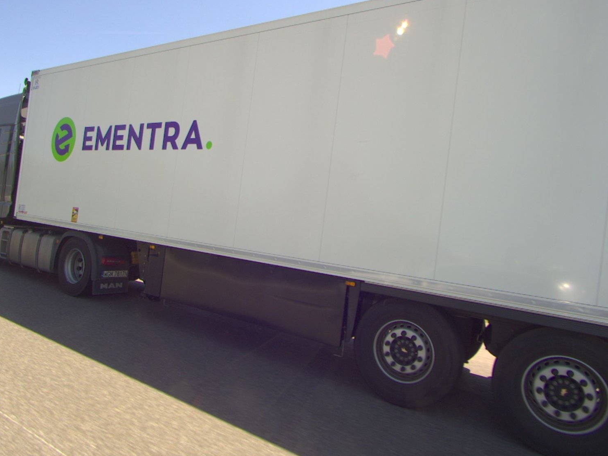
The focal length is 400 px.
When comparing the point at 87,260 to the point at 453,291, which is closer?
the point at 453,291

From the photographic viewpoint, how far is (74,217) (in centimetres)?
673

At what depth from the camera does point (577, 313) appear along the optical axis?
328 cm

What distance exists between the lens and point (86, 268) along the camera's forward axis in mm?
6604

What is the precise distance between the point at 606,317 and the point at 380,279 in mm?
1754

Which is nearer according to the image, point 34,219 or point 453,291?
point 453,291

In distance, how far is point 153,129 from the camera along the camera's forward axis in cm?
588

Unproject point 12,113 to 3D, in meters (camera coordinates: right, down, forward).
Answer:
(-6.28, -2.38, 8.37)

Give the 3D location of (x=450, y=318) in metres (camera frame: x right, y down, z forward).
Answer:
(1.41, 0.84, 3.96)

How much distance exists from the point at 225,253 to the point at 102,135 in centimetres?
328

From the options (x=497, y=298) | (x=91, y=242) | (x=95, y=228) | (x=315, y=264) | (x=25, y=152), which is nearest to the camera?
(x=497, y=298)

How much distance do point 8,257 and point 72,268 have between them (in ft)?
7.92

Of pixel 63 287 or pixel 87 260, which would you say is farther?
pixel 63 287

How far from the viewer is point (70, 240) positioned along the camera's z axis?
6.93 meters

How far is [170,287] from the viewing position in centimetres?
705

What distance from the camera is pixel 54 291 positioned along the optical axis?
6851 mm

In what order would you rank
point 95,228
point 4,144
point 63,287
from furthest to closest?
point 4,144, point 63,287, point 95,228

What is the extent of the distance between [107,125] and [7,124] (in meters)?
3.86

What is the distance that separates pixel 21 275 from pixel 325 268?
7116mm

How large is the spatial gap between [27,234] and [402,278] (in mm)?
7355

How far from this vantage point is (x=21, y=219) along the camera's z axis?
768 cm

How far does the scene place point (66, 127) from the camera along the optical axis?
7.02m

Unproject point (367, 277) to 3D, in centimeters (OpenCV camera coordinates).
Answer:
(63, 47, 410)
